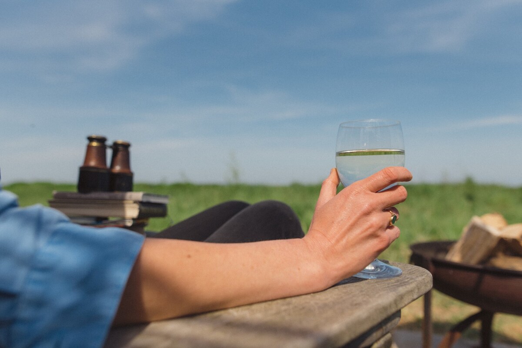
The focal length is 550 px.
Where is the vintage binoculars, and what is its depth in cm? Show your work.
Location: (100, 169)
Edge pixels: (96, 190), (115, 140)
Size in the image = sqrt((115 - 96)^2 + (190 - 140)^2) = 53 px
True size: about 11.0 cm
Depth = focal length * true size / size in the image = 550 * 11.0 / 53 = 114.2 cm
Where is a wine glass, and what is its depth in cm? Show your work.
Location: (366, 161)
Edge pixels: (366, 120), (376, 277)
Size in the image = sqrt((376 - 366)^2 + (277 - 120)^2) = 157 px
True size: about 17.2 cm
Depth = focal length * true size / size in the image = 550 * 17.2 / 157 = 60.3 cm
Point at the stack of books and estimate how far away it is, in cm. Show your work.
Location: (110, 207)
Edge pixels: (49, 205), (166, 208)
Size in the image = sqrt((166 - 49)^2 + (208 - 205)^2) = 117 px
True size: about 22.3 cm
Depth = focal length * true size / size in the image = 550 * 22.3 / 117 = 104.8 cm
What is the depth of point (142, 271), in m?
0.463
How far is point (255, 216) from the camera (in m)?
0.747
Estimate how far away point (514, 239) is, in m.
1.140
